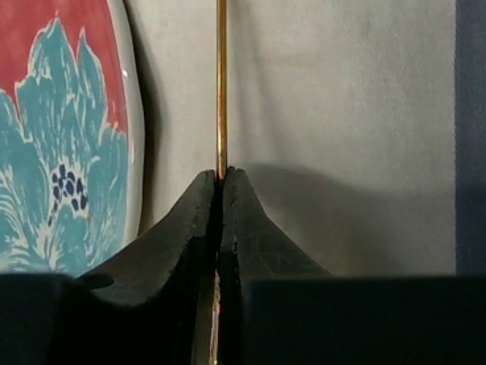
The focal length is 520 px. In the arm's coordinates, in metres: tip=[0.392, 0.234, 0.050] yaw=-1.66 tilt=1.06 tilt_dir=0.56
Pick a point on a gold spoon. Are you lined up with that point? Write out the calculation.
Gold spoon: pixel (222, 32)
Going straight down, the gripper lands at: (243, 178)
Gap right in the picture ≈ 0.002 m
Gap up in the picture ≈ 0.042 m
Picture right, in the arm's axes = (cos(yaw), sin(yaw)) = (cos(-1.66), sin(-1.66)) = (-0.089, -0.996)
Picture up, in the arm's axes = (-sin(yaw), cos(yaw)) = (0.996, -0.089)
Move = gap right × picture right + gap up × picture up = 0.002 × (-0.089, -0.996) + 0.042 × (0.996, -0.089) = (0.042, -0.006) m
Target = tip + move = (0.392, 0.234) + (0.042, -0.006) = (0.434, 0.228) m
Distance to move = √(0.042² + (-0.006)²) = 0.042 m
Lined up (within 0.02 m)? 0.042 ≥ 0.02, so no
